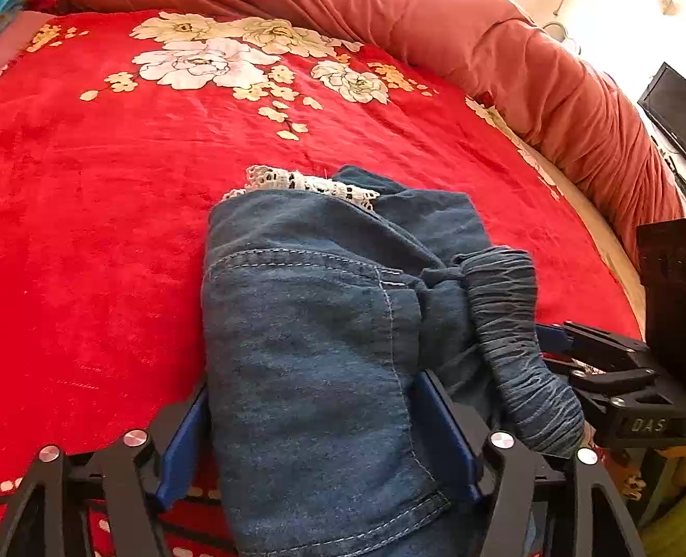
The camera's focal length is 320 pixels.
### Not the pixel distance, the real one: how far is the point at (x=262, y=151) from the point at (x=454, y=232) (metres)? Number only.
0.134

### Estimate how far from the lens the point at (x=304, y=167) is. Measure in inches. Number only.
8.0

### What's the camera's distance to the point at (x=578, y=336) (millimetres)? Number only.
166

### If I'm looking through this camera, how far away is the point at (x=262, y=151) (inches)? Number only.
7.8

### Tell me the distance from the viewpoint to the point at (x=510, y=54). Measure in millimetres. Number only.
494

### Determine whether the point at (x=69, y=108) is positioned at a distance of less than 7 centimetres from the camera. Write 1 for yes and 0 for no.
0

